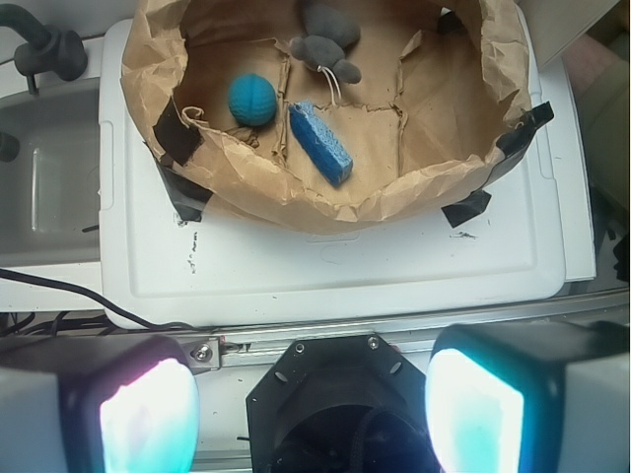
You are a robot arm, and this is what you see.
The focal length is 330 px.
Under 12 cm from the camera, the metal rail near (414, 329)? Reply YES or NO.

NO.

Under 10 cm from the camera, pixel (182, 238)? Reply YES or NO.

NO.

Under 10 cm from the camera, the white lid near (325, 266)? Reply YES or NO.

NO.

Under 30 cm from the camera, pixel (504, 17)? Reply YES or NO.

YES.

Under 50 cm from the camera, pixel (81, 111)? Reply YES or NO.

YES.

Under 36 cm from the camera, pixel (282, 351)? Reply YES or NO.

YES.

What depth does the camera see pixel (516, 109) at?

Its depth is about 18.1 cm.

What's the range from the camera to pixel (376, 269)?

Depth: 28.6 cm.

